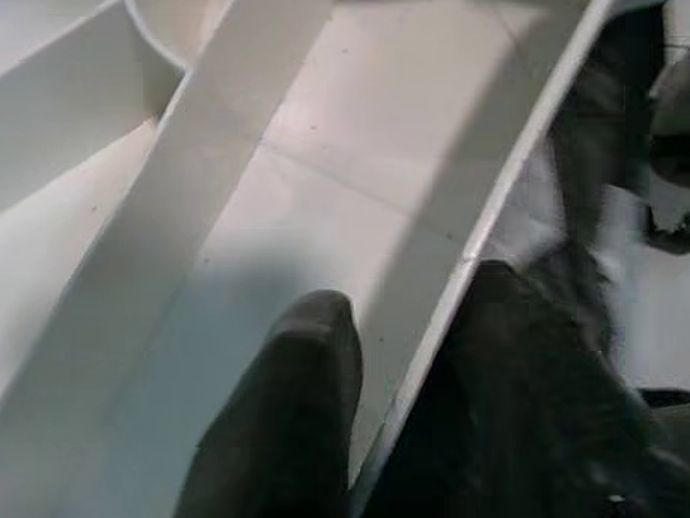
What's the depth of the point at (x=303, y=437) in this frame? I need it in centimetres. Just the number. Answer: 6.5
Report the depth value at the point at (x=406, y=104). I need it in centimetres. Just the number. Answer: 13.8
Work out how far the point at (x=368, y=27) is from the camera's viewpoint. I need it in centimetres. Just the number. Answer: 14.6
In three-dimensional space, how far apart are the point at (x=406, y=104) and the point at (x=347, y=169)? I need it in centimetres. Just the number. Answer: 2.0
